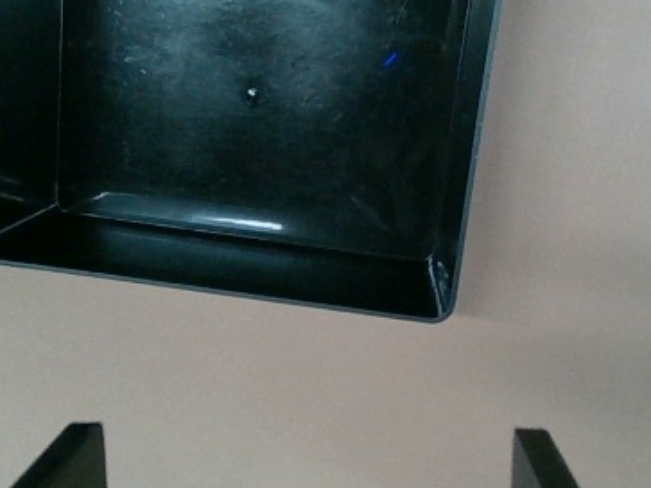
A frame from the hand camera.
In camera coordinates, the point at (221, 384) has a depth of 59.2 cm.
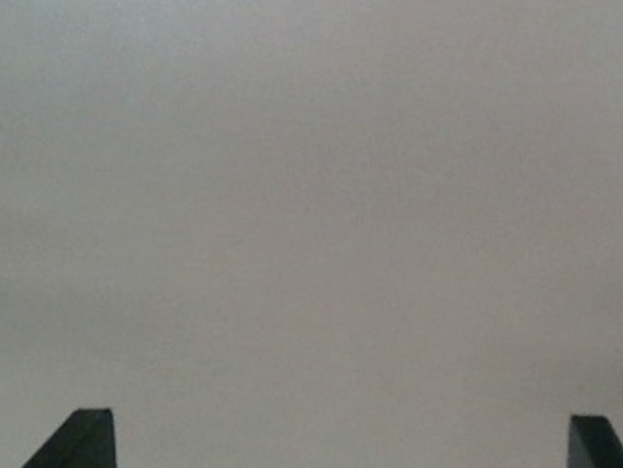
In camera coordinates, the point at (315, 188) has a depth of 59.2 cm.
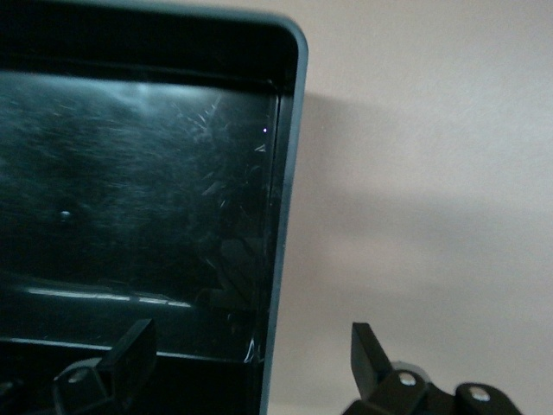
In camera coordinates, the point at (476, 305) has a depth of 27.3 cm.
